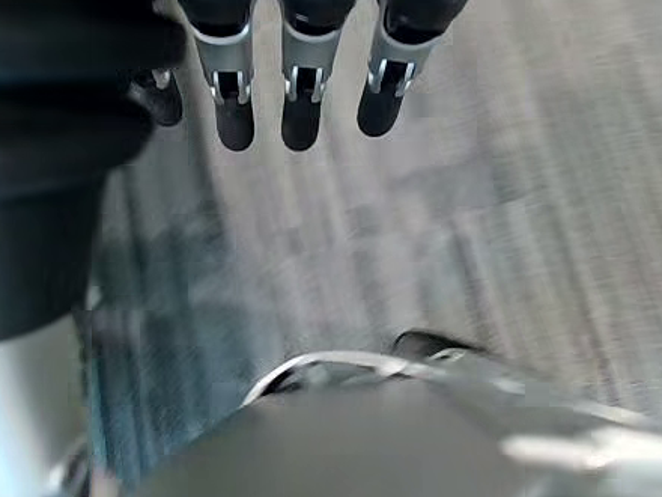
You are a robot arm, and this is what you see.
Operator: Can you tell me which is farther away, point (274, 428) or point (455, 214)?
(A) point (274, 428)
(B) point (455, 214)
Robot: B
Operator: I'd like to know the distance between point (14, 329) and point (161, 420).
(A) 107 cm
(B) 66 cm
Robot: B
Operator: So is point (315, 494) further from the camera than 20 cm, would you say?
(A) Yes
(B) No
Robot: B
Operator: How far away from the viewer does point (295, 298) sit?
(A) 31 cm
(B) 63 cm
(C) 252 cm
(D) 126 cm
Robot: B
